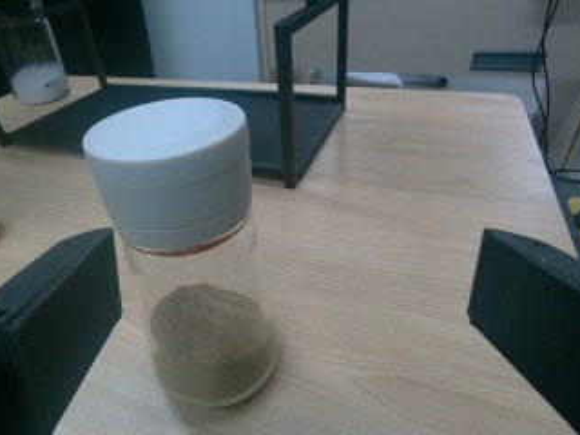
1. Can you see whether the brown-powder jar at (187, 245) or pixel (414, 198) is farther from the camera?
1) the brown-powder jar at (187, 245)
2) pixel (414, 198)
2)
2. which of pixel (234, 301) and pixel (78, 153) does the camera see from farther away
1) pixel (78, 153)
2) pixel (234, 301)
1)
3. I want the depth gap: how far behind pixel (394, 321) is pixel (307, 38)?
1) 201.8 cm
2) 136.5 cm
2)
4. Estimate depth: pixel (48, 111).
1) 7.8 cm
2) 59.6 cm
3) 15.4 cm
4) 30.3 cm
2)
